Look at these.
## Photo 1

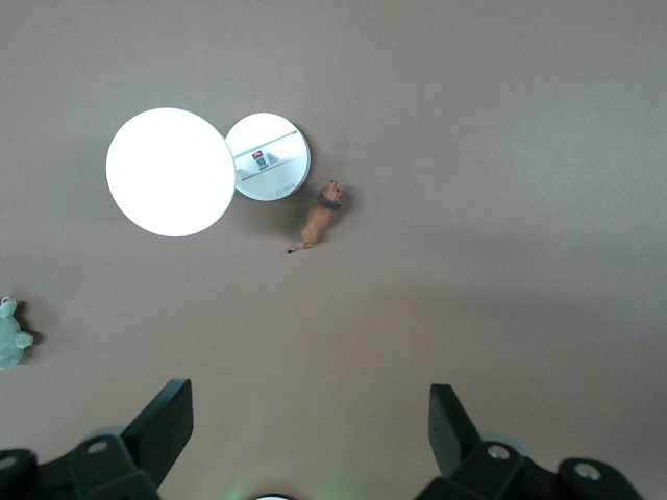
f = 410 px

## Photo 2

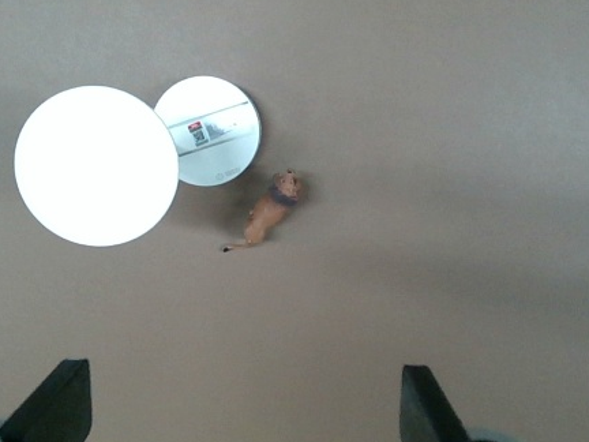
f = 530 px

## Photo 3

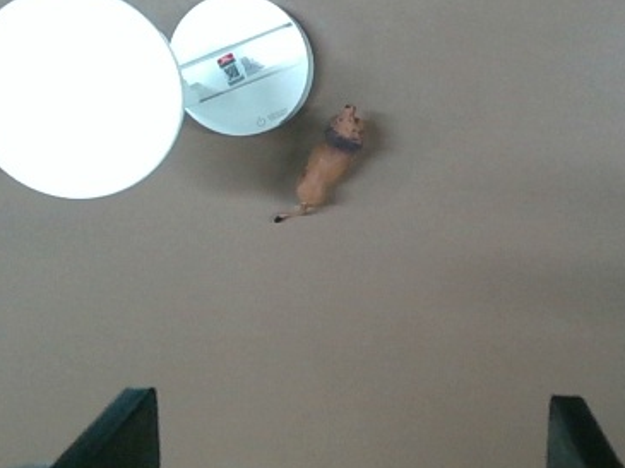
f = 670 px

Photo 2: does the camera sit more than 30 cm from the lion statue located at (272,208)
Yes

